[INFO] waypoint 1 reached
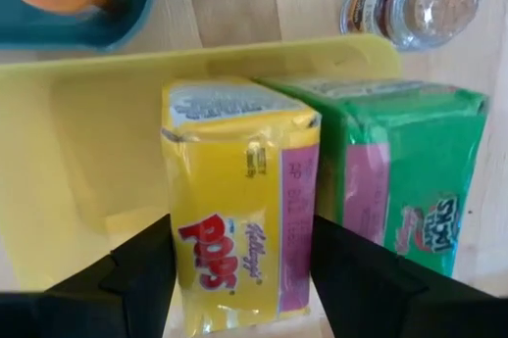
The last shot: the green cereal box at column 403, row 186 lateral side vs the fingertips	Right
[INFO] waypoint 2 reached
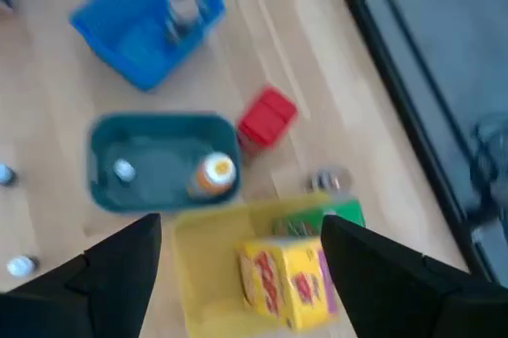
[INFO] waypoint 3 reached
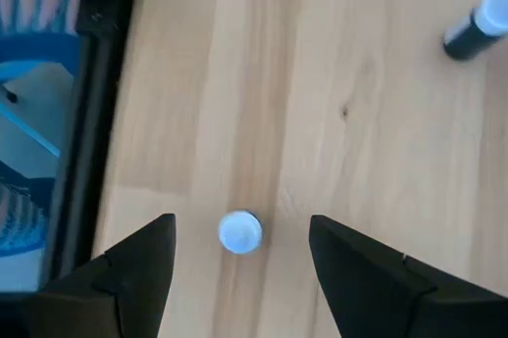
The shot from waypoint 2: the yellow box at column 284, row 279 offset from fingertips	Right by 1.8 inches, down by 4.6 inches and forward by 4.8 inches
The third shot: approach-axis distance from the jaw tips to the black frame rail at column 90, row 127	3.2 inches
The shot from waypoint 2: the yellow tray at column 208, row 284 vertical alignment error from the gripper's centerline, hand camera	Down by 7.4 inches
